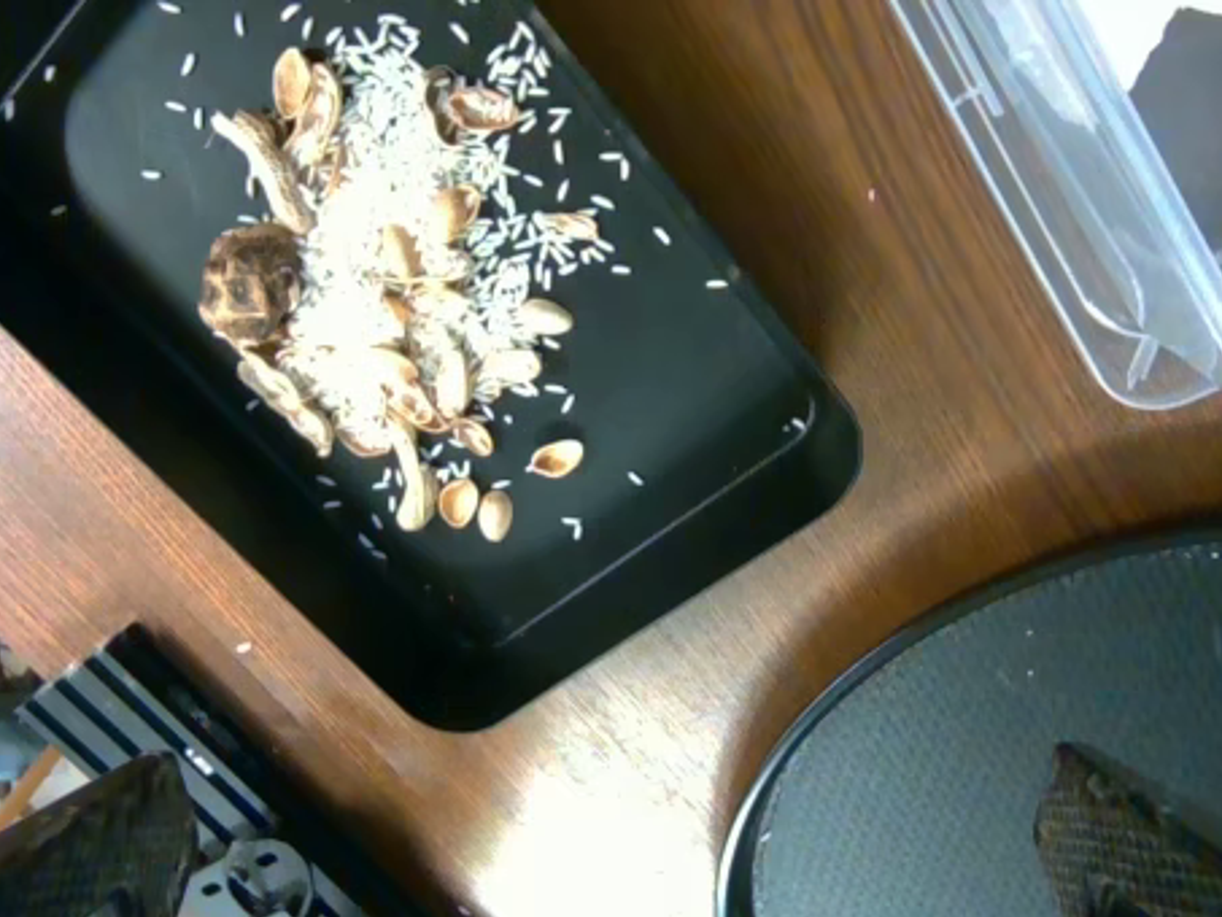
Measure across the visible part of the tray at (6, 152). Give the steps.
True size ≈ 18.9 cm
Edges: (162, 475), (568, 54)
Apparent size = √((568 - 162)² + (475 - 54)²) = 585 px
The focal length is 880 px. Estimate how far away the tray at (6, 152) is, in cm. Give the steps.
Distance = focal length · true size / apparent size = 880 · 18.9 / 585 = 28.4 cm
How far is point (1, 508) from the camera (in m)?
0.34
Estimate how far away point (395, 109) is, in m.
0.27
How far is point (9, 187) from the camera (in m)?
0.29
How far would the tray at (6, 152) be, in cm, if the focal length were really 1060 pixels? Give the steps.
Distance = focal length · true size / apparent size = 1060 · 18.9 / 585 = 34.2 cm
